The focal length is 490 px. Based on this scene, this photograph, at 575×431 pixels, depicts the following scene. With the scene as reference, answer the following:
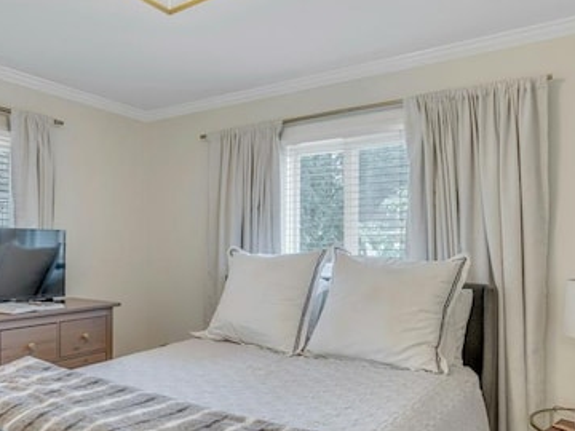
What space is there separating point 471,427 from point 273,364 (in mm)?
851

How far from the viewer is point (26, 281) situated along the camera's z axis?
2.79 metres

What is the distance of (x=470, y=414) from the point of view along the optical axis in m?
2.07

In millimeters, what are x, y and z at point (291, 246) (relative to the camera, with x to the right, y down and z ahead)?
(13, 222, 3419)

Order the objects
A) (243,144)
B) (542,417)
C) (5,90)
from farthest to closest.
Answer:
(243,144)
(5,90)
(542,417)

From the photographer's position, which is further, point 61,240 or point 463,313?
point 61,240

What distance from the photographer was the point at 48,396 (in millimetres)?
1455

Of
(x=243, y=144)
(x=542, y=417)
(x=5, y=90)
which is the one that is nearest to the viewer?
(x=542, y=417)

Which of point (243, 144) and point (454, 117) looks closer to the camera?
point (454, 117)

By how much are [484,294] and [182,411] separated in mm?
1715

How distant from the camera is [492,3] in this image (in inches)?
98.1

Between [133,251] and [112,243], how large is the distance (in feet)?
0.76

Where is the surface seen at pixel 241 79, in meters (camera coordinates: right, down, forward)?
(-0.32, -0.91, 3.37)

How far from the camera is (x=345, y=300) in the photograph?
8.23 ft

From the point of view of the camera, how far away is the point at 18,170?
2969mm

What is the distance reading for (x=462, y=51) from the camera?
2951 millimetres

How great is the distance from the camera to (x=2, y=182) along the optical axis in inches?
117

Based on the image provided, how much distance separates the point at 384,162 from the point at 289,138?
0.67m

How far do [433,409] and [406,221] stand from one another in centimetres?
139

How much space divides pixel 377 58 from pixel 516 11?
0.75 meters

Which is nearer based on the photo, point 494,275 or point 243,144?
point 494,275

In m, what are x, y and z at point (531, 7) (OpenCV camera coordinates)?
(1.10, -0.95, 2.54)

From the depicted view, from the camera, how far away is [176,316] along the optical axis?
3.82 meters
